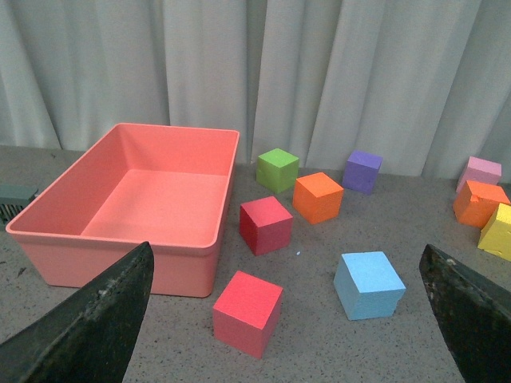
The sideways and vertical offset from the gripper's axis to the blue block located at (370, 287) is 13 cm to the right and 22 cm down.
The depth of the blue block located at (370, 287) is 38 cm.
